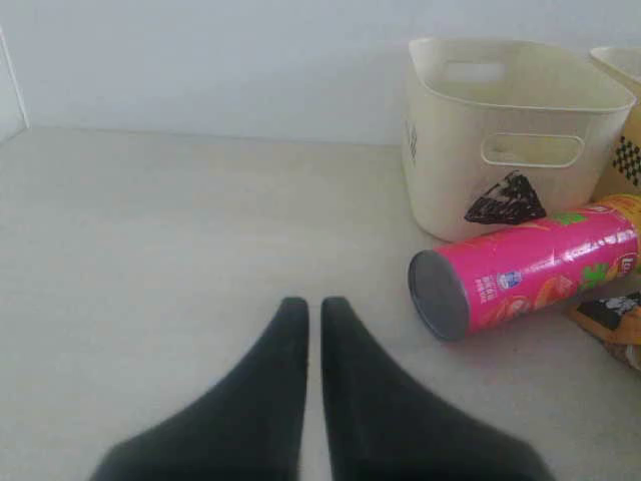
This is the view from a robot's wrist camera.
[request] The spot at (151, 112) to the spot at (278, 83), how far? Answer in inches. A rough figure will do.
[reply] Roughly 7 in.
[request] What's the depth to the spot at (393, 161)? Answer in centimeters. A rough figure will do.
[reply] Roughly 62 cm.
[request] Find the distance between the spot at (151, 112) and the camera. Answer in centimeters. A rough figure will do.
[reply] Roughly 66 cm.
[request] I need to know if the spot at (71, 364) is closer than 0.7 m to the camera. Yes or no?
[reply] Yes.
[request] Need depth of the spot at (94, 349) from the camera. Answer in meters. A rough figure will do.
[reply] Roughly 0.34 m.
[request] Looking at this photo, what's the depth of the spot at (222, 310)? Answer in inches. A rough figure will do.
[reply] Roughly 15 in.
